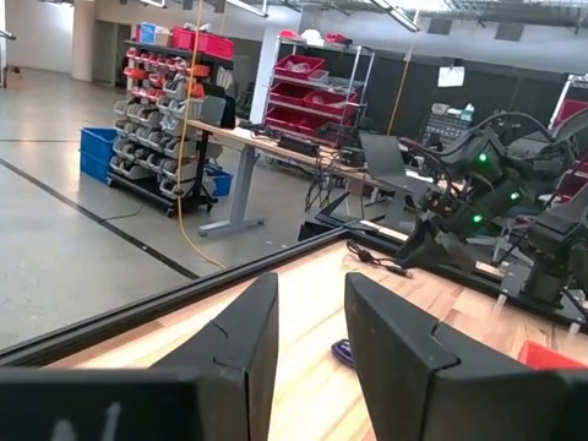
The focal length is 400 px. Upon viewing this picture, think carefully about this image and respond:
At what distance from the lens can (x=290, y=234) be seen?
3.29 meters

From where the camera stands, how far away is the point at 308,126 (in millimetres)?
5173

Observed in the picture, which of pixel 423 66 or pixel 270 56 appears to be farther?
pixel 270 56

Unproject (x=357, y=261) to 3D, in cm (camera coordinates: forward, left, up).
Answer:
(73.5, -11.5, -7.6)

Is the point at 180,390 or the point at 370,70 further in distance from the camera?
the point at 370,70

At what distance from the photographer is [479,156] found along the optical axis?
564 mm

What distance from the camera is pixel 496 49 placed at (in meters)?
4.59

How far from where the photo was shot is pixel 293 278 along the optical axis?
2.009 feet

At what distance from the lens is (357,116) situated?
5.02 metres

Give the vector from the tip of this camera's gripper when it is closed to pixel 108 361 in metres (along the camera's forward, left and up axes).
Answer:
(0.249, 0.179, -0.112)

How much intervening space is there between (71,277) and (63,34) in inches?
192.05

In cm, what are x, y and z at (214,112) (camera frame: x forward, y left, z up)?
(269.5, 54.2, 74.0)

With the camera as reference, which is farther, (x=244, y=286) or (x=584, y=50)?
(x=584, y=50)

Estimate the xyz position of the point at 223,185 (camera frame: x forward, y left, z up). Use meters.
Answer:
(3.688, 0.661, 0.325)

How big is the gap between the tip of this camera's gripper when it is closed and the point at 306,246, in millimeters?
610

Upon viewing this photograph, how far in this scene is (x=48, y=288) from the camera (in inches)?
72.56

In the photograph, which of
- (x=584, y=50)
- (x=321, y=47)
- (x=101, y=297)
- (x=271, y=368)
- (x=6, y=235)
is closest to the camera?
(x=271, y=368)

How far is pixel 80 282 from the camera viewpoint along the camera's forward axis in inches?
76.66

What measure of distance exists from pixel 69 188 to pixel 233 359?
3.62 meters

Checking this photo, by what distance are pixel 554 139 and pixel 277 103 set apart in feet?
16.25

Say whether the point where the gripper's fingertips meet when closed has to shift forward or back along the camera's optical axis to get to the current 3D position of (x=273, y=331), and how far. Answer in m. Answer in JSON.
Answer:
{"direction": "back", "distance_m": 0.022}

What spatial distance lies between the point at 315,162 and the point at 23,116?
14.287ft

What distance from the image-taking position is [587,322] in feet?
2.11

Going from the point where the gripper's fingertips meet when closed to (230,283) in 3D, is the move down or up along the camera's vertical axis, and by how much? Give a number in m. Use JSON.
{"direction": "down", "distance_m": 0.067}

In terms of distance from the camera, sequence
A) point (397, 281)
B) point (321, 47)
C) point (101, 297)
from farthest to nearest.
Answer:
1. point (321, 47)
2. point (101, 297)
3. point (397, 281)

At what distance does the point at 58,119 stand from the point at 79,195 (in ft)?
8.46

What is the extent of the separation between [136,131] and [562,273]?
124.11 inches
